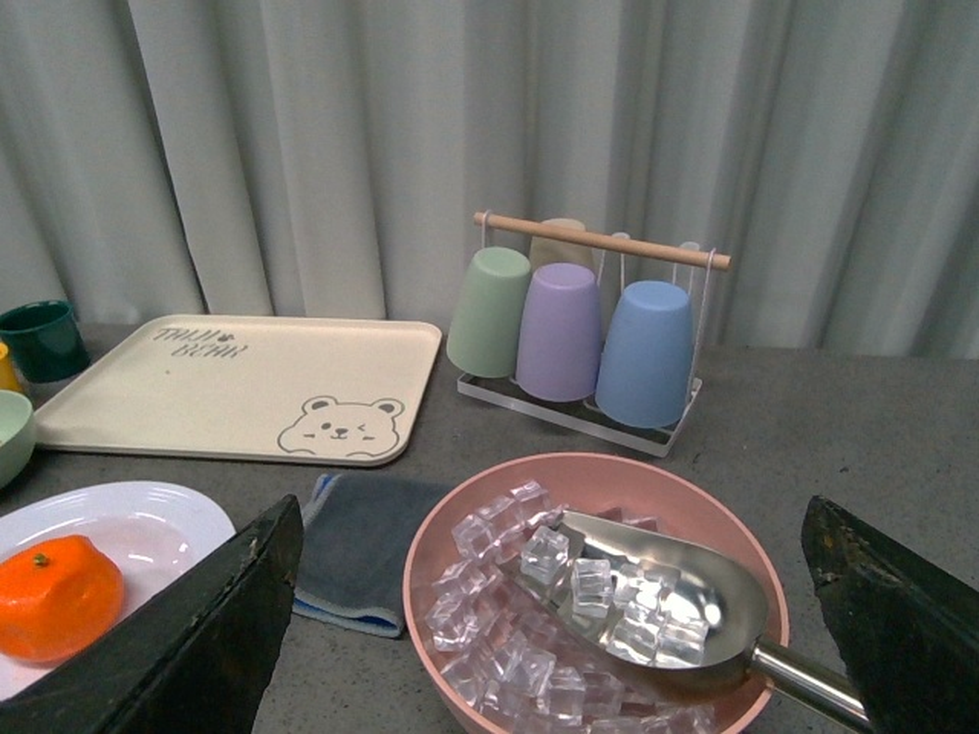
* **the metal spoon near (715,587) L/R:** Right
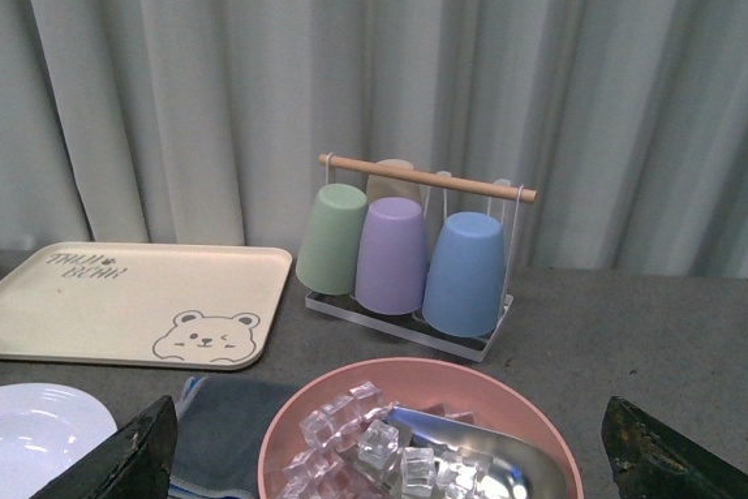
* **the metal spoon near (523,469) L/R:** Right
